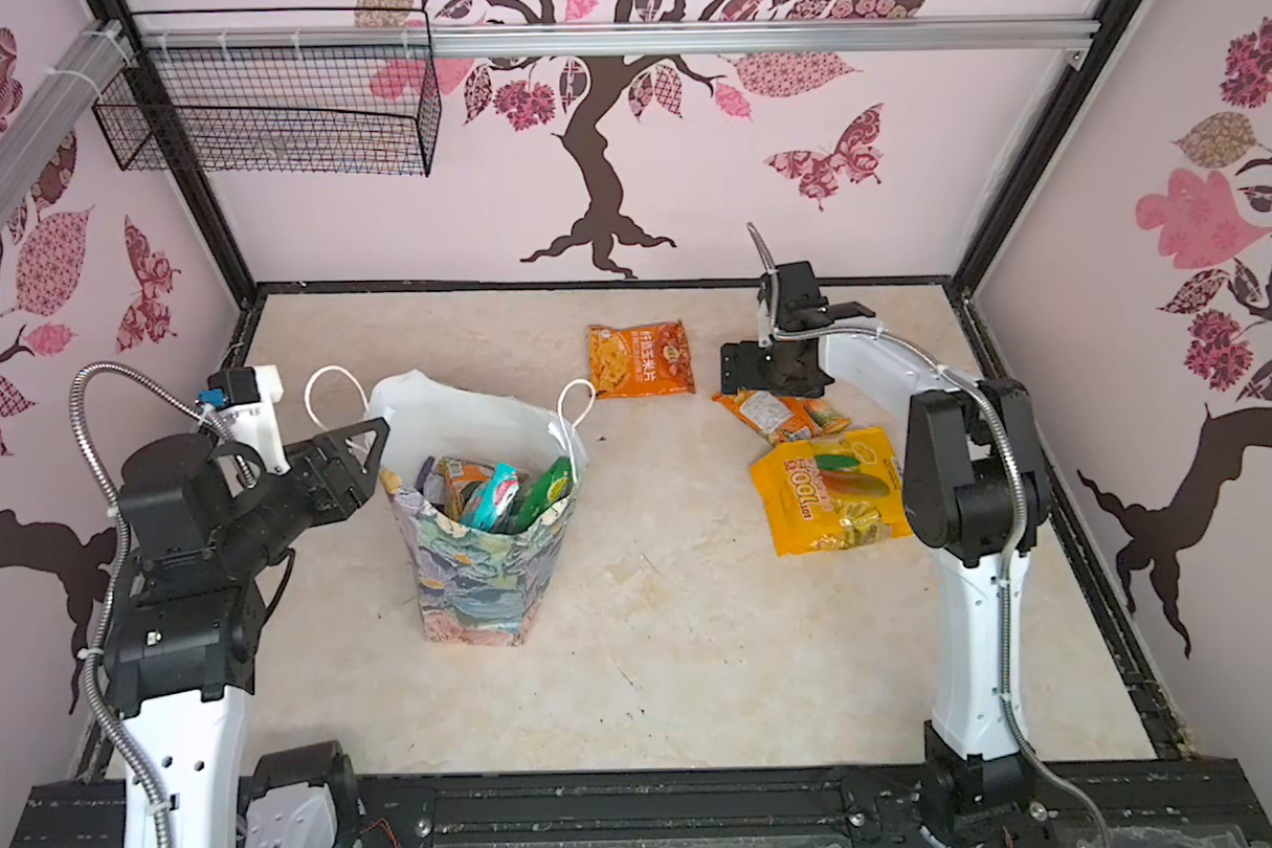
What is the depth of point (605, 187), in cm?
115.0
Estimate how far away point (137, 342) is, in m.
0.974
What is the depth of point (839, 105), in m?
1.049
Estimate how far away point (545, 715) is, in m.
0.824
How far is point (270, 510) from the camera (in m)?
0.575
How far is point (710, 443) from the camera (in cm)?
104.5
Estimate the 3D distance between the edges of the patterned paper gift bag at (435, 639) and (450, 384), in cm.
29.3
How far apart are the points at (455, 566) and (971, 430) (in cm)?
47.6
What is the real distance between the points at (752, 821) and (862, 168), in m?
0.882
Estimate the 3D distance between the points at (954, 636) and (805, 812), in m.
0.272
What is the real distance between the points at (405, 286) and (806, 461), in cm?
70.0
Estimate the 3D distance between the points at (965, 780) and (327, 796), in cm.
54.5
